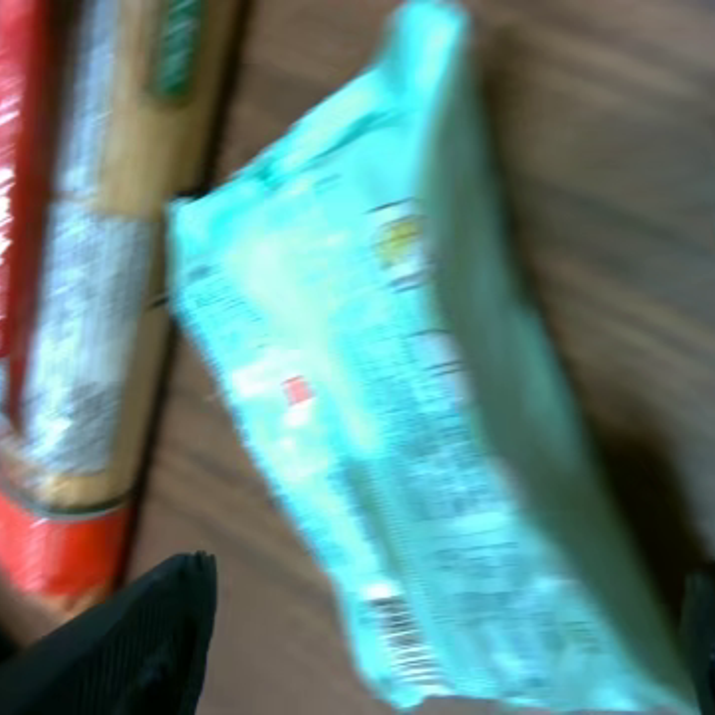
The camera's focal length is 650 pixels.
Seen in this image, does the blue-green printed packet lie right or left of the gripper? Answer in JSON.
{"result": "left"}
Please determine whether the small barcode exceeds 2 cm in straight-line distance from the gripper's fingertips. Answer in JSON.
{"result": true}
Hey, if I want the gripper to keep clear of the blue-green printed packet, should it head down or up in the picture? Answer in JSON.
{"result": "down"}
